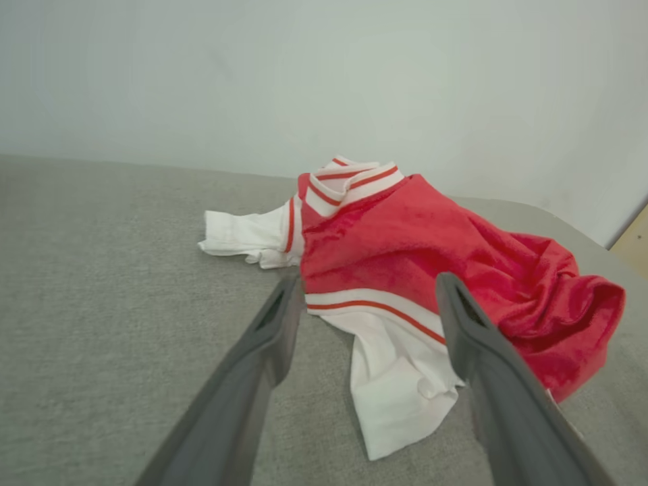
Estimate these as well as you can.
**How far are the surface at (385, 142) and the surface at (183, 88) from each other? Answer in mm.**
343 millimeters

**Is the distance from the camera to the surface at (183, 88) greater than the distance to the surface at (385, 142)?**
no

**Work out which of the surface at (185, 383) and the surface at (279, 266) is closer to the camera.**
the surface at (185, 383)

